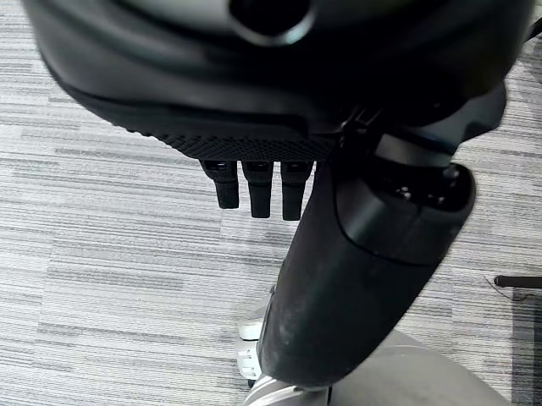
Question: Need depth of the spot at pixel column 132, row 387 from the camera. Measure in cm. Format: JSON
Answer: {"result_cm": 52.7}

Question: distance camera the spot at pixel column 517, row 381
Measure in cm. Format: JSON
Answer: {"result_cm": 52.7}

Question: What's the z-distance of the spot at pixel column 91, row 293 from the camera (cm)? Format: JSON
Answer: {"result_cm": 54.7}

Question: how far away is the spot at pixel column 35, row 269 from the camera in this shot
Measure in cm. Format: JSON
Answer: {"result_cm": 54.9}

